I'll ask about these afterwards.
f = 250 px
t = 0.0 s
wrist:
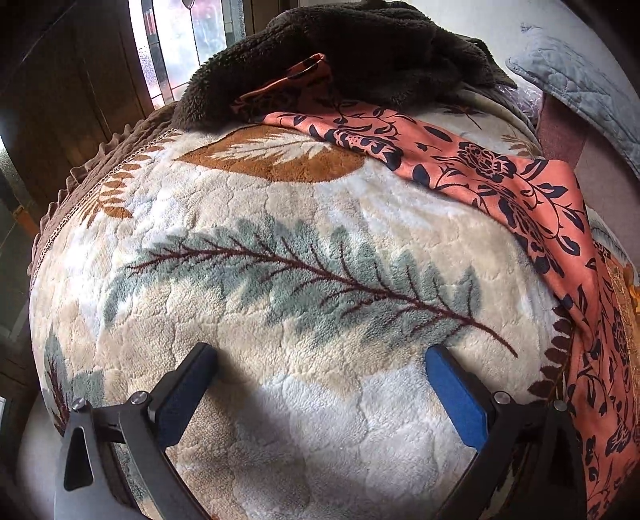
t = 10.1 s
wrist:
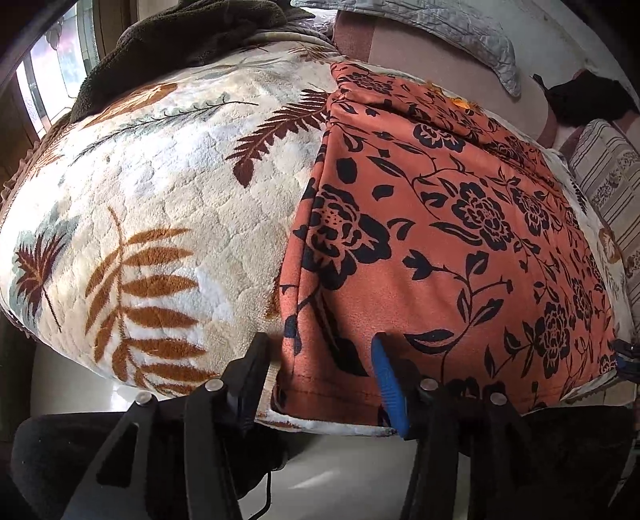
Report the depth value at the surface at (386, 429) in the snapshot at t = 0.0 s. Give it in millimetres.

About 79 millimeters

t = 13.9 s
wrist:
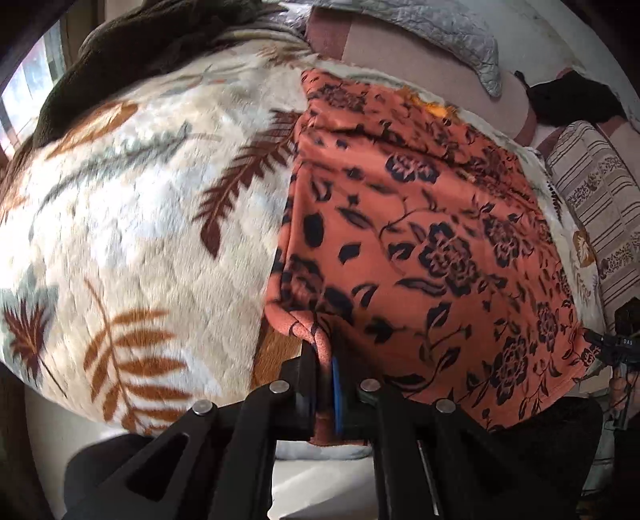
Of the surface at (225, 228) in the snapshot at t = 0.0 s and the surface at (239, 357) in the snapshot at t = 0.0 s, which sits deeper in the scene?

The surface at (225, 228) in the snapshot at t = 0.0 s

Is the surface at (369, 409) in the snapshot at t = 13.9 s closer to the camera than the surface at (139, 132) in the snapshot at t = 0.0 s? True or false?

True

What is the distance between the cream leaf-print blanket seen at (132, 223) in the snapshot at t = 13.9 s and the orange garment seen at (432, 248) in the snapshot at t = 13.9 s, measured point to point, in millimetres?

About 218 millimeters

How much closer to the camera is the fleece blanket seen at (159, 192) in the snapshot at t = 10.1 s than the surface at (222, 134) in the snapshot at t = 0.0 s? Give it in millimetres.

56 millimeters

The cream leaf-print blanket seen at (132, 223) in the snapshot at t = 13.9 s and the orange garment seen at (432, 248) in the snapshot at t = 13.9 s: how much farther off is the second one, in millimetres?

About 44 millimeters

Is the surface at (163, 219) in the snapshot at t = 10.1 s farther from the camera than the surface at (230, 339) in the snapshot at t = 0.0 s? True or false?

True

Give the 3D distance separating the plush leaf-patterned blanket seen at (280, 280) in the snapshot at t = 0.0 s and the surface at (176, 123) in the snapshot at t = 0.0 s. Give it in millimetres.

About 214 millimeters

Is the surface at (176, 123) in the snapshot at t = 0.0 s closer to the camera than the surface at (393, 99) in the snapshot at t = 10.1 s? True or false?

True

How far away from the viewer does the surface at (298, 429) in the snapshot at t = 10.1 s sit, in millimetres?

About 120 millimeters

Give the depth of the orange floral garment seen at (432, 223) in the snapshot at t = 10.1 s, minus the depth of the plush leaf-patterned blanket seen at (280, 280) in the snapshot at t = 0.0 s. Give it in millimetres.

35 millimeters

